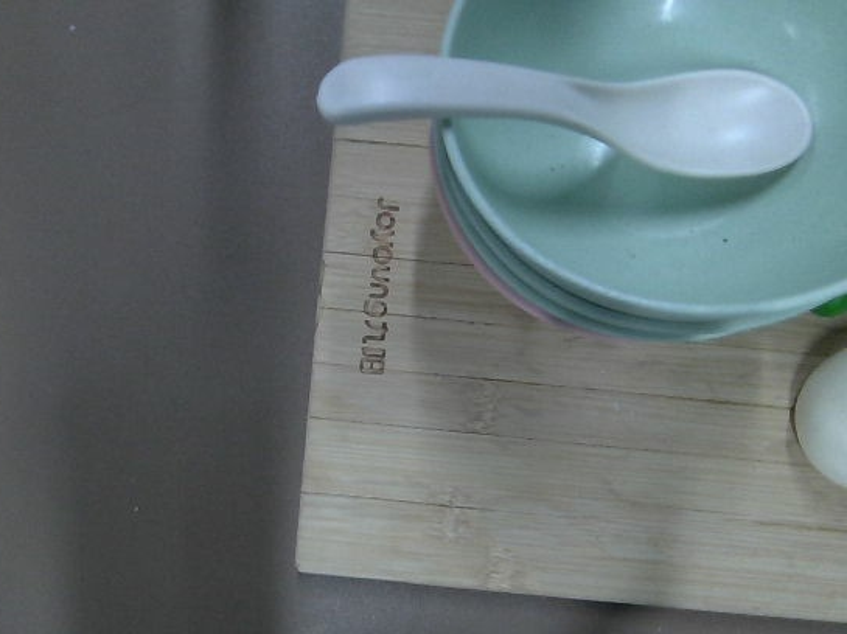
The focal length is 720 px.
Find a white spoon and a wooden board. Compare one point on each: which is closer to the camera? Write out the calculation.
White spoon: at (711, 123), depth: about 21.7 cm
Wooden board: at (516, 454), depth: about 29.0 cm
Depths: 21.7 < 29.0
Answer: white spoon
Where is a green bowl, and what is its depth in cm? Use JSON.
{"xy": [651, 244], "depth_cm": 22.5}
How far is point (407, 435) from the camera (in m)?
0.29
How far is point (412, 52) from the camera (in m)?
0.28
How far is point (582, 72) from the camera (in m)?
0.23
